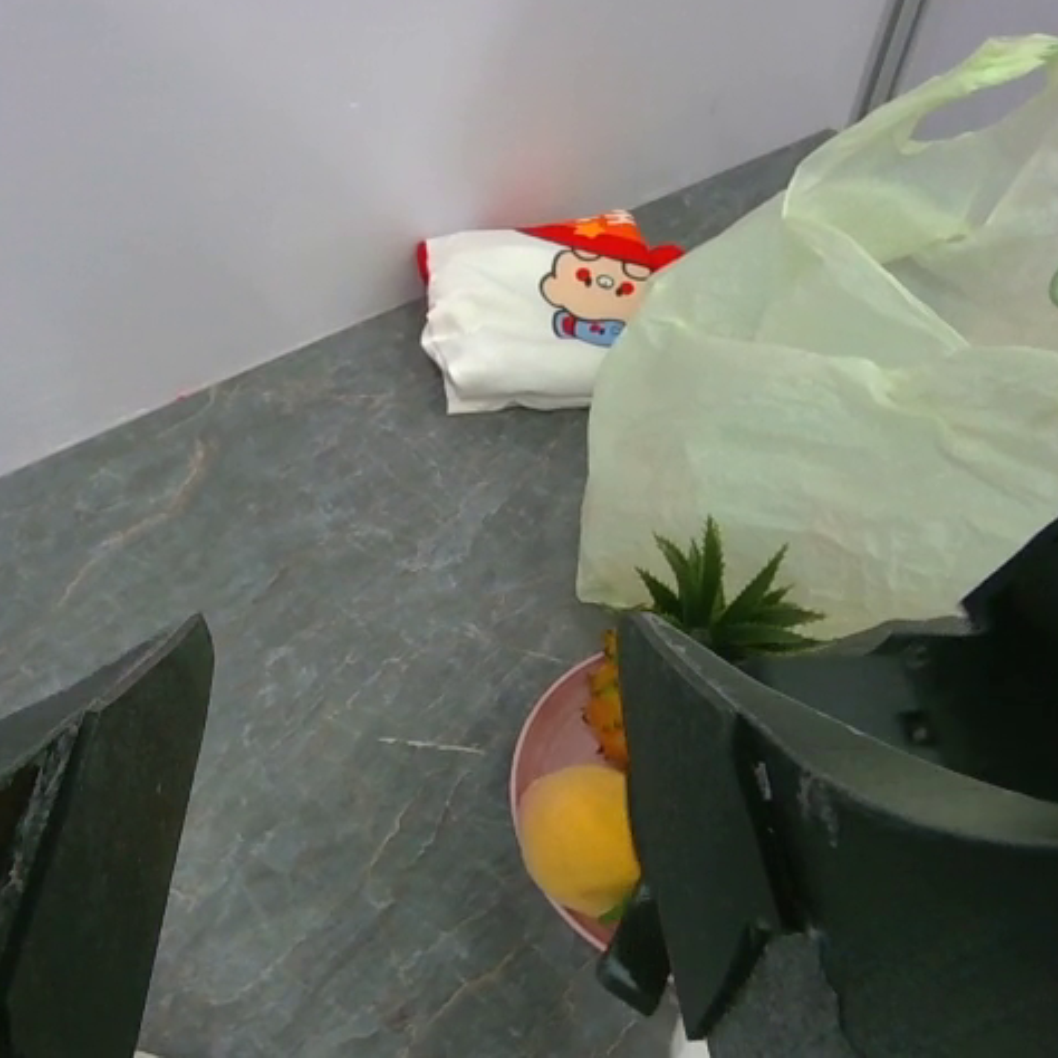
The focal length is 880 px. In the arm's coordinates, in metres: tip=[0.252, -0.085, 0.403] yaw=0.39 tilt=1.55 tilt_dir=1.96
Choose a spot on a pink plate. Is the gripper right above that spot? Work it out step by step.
Pink plate: at (554, 739)
Where the gripper would land: (491, 1026)
Gap right in the image ≈ 0.048 m
Gap up in the image ≈ 0.150 m
Image right, in the arm's axes = (cos(yaw), sin(yaw)) = (cos(0.39), sin(0.39)) = (0.925, 0.380)
Image up, in the arm's axes = (-sin(yaw), cos(yaw)) = (-0.380, 0.925)
Move = gap right · image right + gap up · image up = 0.048 · (0.925, 0.380) + 0.150 · (-0.380, 0.925) = (-0.013, 0.157) m
Goal = tip + move = (0.252, -0.085) + (-0.013, 0.157) = (0.239, 0.072) m
Distance to move = √((-0.013)² + 0.157²) = 0.158 m
Lined up (within 0.02 m)? 0.158 ≥ 0.02, so no
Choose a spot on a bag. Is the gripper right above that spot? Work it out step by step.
Bag: at (871, 378)
Where the gripper would land: (491, 1026)
Gap right in the image ≈ 0.214 m
Gap up in the image ≈ 0.253 m
Image right, in the arm's axes = (cos(yaw), sin(yaw)) = (cos(0.39), sin(0.39)) = (0.925, 0.380)
Image up, in the arm's axes = (-sin(yaw), cos(yaw)) = (-0.380, 0.925)
Move = gap right · image right + gap up · image up = 0.214 · (0.925, 0.380) + 0.253 · (-0.380, 0.925) = (0.102, 0.315) m
Goal = tip + move = (0.252, -0.085) + (0.102, 0.315) = (0.354, 0.230) m
Distance to move = √(0.102² + 0.315²) = 0.331 m
Lined up (within 0.02 m)? 0.331 ≥ 0.02, so no
